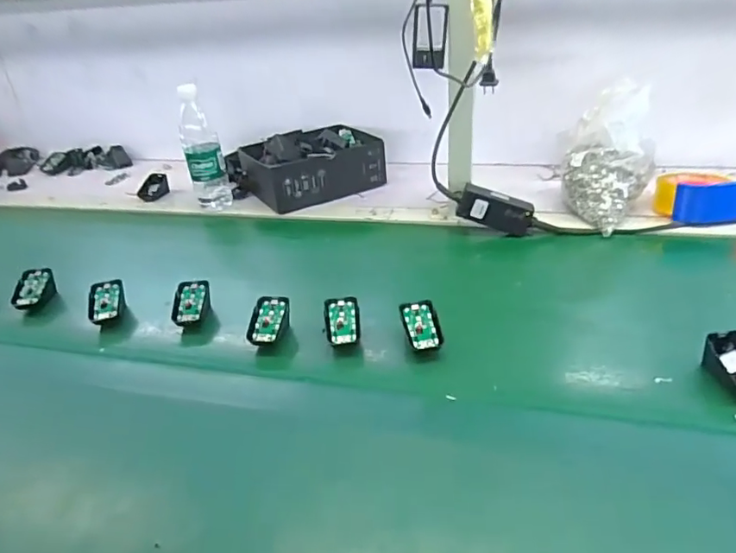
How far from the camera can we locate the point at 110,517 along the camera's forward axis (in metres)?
0.46

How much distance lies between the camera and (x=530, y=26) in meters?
1.02

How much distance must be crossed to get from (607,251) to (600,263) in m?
0.05

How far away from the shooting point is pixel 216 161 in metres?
0.96

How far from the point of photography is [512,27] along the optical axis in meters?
1.03

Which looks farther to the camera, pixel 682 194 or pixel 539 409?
pixel 682 194

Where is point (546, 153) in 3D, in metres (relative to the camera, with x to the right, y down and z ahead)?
(0.385, -0.265, 1.112)

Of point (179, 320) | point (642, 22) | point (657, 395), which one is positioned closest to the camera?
point (657, 395)

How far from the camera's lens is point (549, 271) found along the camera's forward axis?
2.472 feet

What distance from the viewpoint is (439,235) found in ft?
3.02

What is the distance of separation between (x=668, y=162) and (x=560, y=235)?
36.3cm

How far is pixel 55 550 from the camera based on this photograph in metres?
0.44

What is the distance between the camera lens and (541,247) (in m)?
0.81

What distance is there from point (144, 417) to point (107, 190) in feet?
2.60

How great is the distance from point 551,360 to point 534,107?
0.69 meters

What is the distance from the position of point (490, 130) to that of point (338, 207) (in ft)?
1.34

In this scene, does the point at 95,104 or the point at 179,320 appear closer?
the point at 179,320

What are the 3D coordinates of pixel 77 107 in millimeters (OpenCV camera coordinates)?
(-771, -447, 1365)

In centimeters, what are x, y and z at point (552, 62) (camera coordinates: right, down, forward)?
(37.3, -43.2, 104.2)

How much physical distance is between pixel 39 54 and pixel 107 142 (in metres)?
0.25

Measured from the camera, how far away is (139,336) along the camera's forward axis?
0.71 metres

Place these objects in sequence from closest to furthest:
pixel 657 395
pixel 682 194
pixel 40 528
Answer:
pixel 40 528
pixel 657 395
pixel 682 194

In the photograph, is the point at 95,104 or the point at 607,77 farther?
the point at 95,104
